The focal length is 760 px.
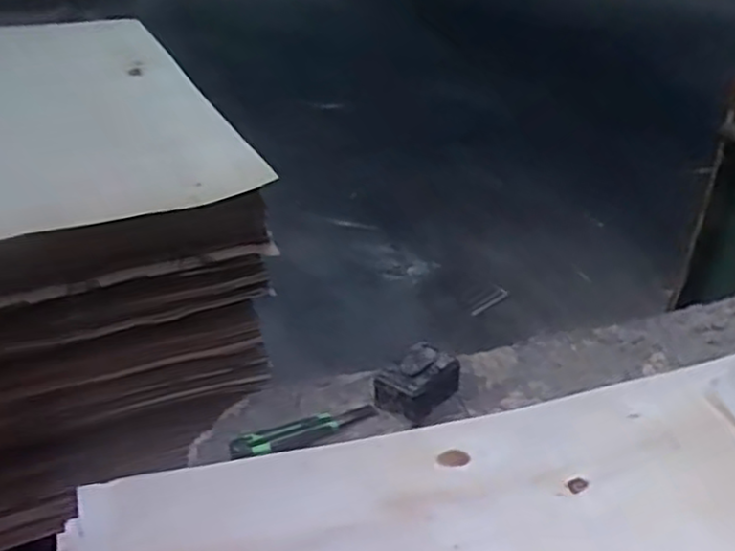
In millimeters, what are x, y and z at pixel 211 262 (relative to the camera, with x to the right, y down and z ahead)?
(-273, -23, 1338)

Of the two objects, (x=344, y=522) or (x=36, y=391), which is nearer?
(x=344, y=522)

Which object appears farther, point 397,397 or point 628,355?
point 628,355

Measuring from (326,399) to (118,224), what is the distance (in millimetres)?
443

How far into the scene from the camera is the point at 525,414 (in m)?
0.905

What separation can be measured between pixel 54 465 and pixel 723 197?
130.6cm

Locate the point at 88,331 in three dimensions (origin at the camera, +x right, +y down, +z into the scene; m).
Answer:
(-0.467, 0.094, 1.274)

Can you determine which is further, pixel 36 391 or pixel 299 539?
pixel 36 391

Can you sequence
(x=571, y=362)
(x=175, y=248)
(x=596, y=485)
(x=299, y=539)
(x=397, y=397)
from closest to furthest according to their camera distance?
(x=299, y=539) < (x=596, y=485) < (x=397, y=397) < (x=571, y=362) < (x=175, y=248)

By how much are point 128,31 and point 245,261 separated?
2.417 ft

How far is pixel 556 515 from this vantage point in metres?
0.778

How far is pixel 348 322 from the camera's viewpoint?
6.917 ft

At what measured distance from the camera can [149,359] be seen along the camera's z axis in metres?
1.368

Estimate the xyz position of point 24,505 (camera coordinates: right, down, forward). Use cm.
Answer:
(-62.0, 41.6, 137.6)

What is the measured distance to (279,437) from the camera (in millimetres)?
964

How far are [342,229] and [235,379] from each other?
1.194 m

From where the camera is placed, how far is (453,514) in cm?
77.7

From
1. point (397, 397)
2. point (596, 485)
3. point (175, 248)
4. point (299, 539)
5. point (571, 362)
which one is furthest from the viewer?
point (175, 248)

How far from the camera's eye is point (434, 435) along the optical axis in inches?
34.08

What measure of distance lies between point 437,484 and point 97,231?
2.222ft

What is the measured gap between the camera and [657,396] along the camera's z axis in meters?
0.914

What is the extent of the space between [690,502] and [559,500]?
0.133 meters

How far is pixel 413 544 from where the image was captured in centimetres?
73.8
